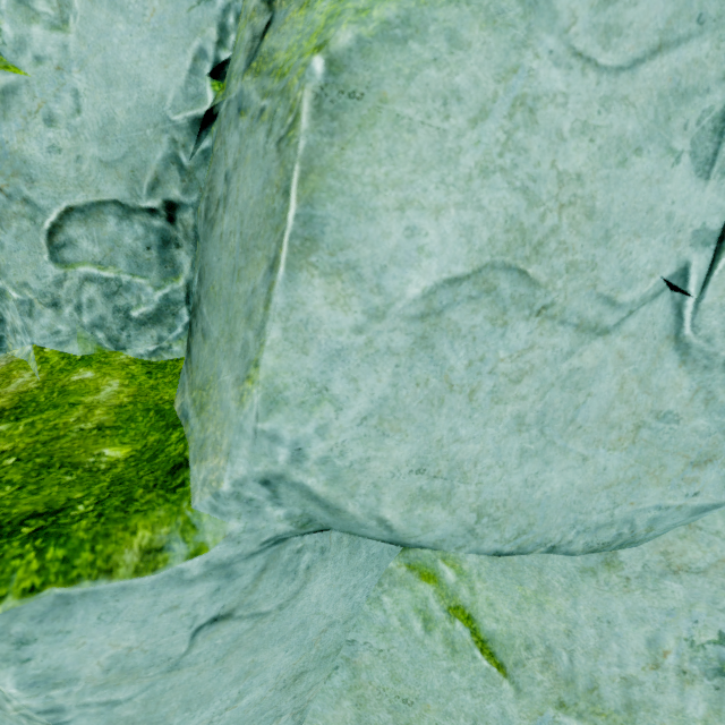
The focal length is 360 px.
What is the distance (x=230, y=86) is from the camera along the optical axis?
704 millimetres

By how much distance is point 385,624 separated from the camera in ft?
3.28

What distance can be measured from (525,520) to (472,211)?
60cm

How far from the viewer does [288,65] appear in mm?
550

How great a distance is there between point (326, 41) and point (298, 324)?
39 cm

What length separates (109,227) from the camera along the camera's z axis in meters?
0.86

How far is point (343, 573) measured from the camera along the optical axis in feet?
2.97

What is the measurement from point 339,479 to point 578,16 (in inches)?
29.9

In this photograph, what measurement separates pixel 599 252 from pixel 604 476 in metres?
0.45

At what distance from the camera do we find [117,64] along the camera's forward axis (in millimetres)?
764

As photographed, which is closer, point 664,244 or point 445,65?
point 445,65

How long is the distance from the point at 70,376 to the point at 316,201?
30.1 inches

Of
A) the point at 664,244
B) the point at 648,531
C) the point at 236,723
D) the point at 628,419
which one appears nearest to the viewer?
the point at 664,244

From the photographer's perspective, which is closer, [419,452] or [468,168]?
[468,168]

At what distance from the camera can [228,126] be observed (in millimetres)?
703

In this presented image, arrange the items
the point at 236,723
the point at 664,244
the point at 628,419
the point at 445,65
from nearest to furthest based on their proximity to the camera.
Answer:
the point at 445,65, the point at 664,244, the point at 628,419, the point at 236,723

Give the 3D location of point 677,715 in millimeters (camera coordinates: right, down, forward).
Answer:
(751, 840, 863)

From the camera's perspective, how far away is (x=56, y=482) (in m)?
0.63

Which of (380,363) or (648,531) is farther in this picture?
(648,531)

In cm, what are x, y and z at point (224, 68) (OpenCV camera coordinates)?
(-29, -62, 76)

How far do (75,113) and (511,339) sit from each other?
1.02m

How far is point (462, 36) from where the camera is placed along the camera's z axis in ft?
1.66

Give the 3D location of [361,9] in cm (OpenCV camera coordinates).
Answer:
(0, -49, 50)
